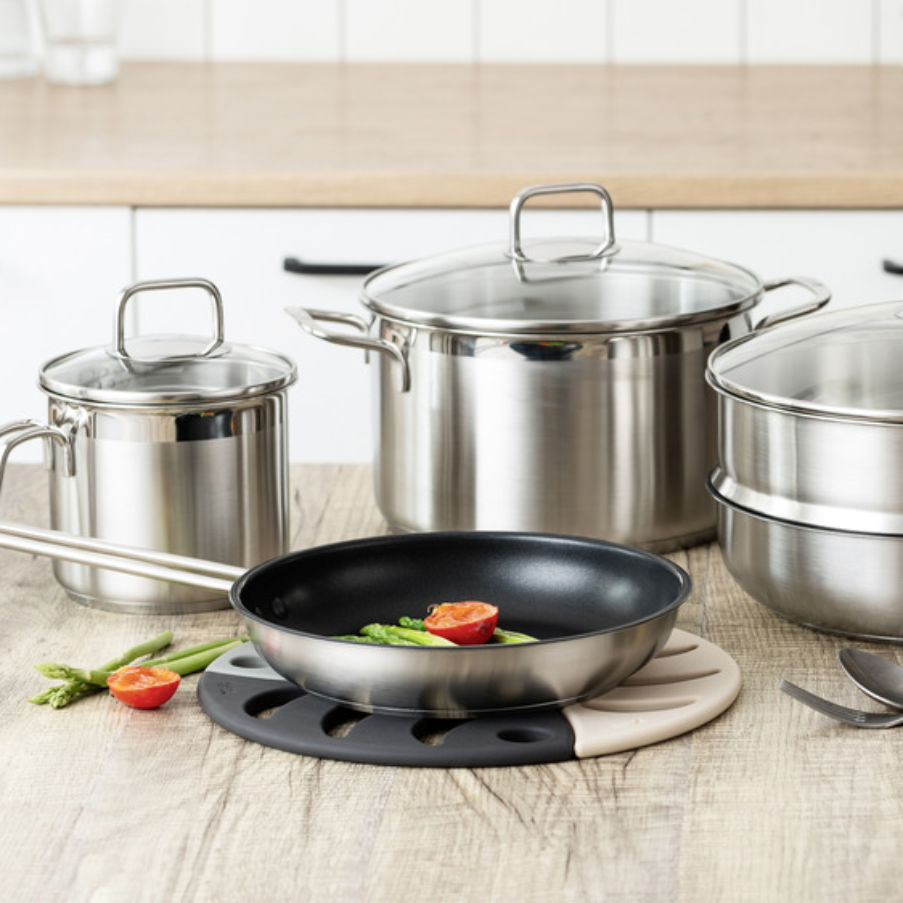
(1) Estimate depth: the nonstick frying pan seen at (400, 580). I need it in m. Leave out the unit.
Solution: 1.53
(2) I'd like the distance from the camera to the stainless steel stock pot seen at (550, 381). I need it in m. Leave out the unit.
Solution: 1.61
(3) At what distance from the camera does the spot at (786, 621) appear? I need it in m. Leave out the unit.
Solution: 1.58
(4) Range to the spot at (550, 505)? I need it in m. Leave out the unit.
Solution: 1.63
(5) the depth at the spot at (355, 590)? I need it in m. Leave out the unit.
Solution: 1.52
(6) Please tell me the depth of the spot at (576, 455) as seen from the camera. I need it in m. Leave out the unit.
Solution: 1.62
